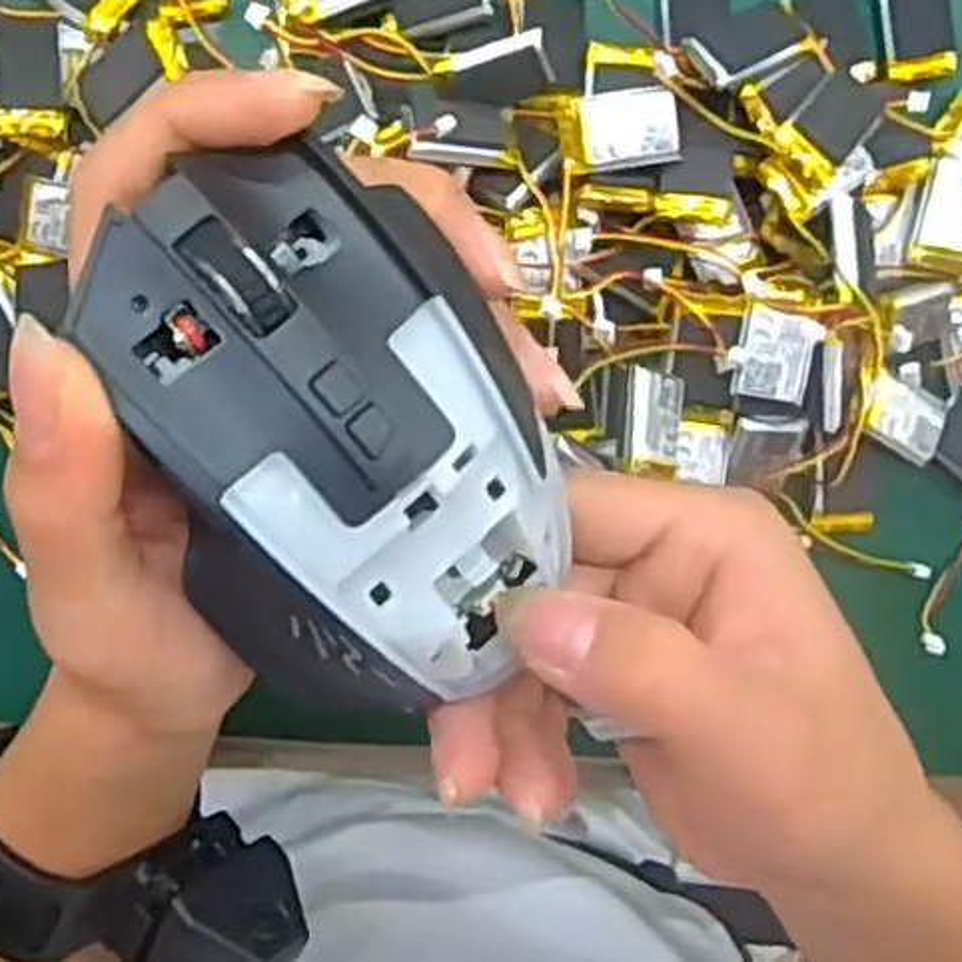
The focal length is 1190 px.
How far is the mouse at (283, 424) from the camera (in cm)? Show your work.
Edge pixels: (194, 150), (457, 702)
Actual size ≈ 11.0 cm
Size in pixels = √((457 - 194)² + (702 - 150)²) = 611 px
Distance = focal length · actual size / size in pixels = 1190 · 11.0 / 611 = 21.4 cm
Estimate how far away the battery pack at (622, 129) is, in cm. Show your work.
Edge pixels: (577, 130), (680, 131)
Actual size ≈ 2.8 cm
Size in pixels = √((680 - 577)² + (131 - 130)²) = 103 px
Distance = focal length · actual size / size in pixels = 1190 · 2.8 / 103 = 32.3 cm
